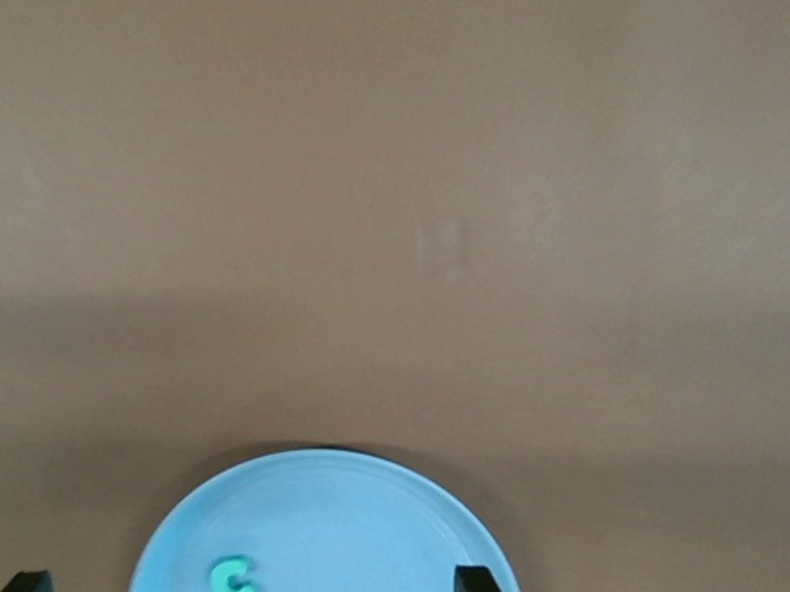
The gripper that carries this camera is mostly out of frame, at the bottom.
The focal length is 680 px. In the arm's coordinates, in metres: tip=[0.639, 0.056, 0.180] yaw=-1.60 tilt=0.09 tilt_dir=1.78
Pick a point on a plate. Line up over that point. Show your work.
Plate: pixel (331, 514)
Spot straight below the gripper: (313, 411)
Offset right in the image ≈ 0.009 m
Offset up in the image ≈ -0.053 m
Image right, in the arm's axes = (cos(yaw), sin(yaw)) = (cos(-1.60), sin(-1.60)) = (-0.029, -1.000)
Image up, in the arm's axes = (-sin(yaw), cos(yaw)) = (1.000, -0.029)
Move = offset right × image right + offset up × image up = 0.009 × (-0.029, -1.000) + (-0.053) × (1.000, -0.029) = (-0.053, -0.007) m
New position = tip + move = (0.639, 0.056) + (-0.053, -0.007) = (0.586, 0.049) m
Distance to move = √((-0.053)² + (-0.007)²) = 0.053 m
Lined up to begin with (within 0.02 m)? 0.053 ≥ 0.02, so no
